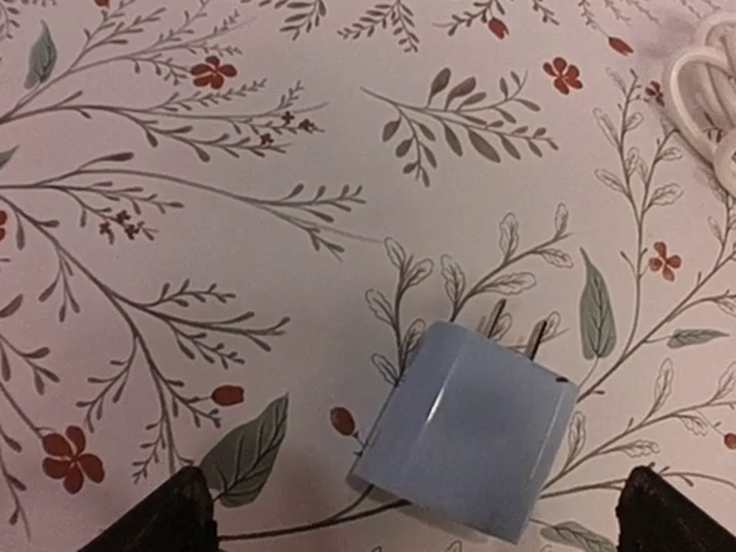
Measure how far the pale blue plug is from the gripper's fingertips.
~0.023 m
